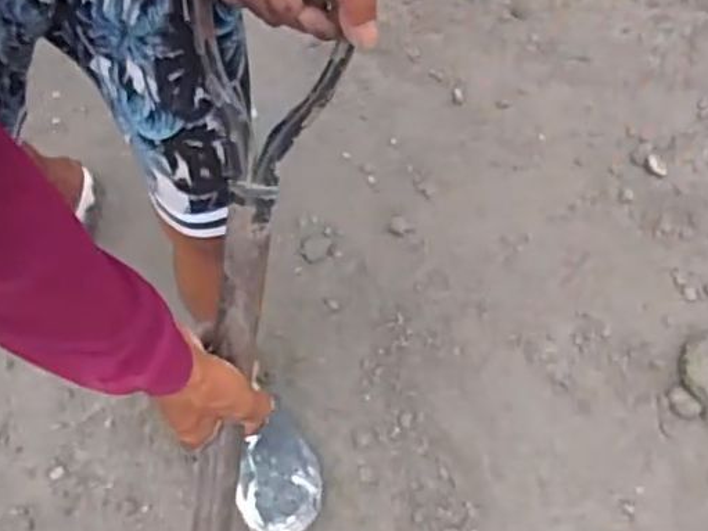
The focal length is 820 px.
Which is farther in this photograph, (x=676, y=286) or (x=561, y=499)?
(x=676, y=286)

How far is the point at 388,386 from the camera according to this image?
1142 mm

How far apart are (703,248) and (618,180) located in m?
0.17

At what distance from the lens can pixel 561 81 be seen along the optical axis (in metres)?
1.49

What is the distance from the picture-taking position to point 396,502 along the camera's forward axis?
3.515 feet

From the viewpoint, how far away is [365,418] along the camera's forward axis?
3.650 ft

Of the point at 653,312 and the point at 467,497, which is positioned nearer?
the point at 467,497

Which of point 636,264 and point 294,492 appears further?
point 636,264

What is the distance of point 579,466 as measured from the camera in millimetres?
1110

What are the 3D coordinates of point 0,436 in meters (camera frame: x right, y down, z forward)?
(-0.496, 0.239, 1.106)

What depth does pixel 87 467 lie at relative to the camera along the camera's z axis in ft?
3.57

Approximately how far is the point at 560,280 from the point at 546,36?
1.764ft

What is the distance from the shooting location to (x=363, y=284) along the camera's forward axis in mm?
1219

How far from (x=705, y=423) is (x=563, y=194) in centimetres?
40.7

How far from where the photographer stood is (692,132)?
4.694 ft

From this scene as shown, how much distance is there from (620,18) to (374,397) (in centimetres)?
91.3

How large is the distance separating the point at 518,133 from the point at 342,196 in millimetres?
334

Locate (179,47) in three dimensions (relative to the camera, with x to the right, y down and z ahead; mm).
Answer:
(-126, -157, 584)

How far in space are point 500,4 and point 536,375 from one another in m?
0.78

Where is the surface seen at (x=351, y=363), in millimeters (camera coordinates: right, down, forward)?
(-5, 140, 1159)

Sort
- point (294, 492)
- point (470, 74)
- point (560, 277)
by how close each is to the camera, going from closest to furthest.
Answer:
point (294, 492), point (560, 277), point (470, 74)

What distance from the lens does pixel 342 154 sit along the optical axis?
132.7 cm

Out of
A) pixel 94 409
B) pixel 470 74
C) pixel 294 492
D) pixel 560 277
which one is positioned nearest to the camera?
pixel 294 492
